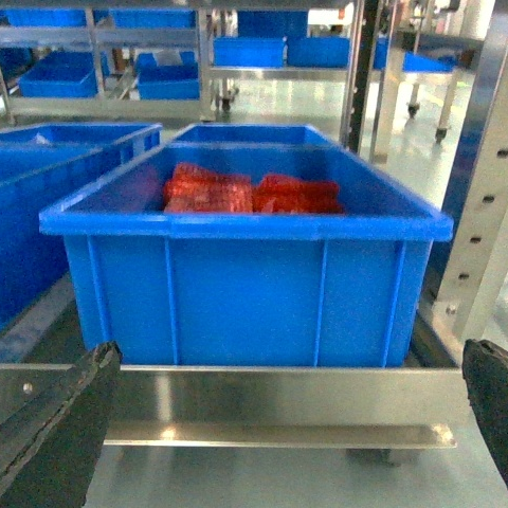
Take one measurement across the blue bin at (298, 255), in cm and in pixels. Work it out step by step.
True span ≈ 31.7 cm
Edges: (67, 253), (426, 257)
Span in the image = √((426 − 67)² + (257 − 253)²) = 359 px
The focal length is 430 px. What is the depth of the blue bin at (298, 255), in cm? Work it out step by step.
Distance from the camera = focal length × true span / span in the image = 430 × 31.7 / 359 = 38.0 cm
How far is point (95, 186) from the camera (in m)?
0.460
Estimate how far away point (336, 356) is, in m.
0.417
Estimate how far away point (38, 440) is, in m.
0.068
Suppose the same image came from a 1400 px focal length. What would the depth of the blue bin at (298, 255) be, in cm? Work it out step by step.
Distance from the camera = focal length × true span / span in the image = 1400 × 31.7 / 359 = 123.6 cm
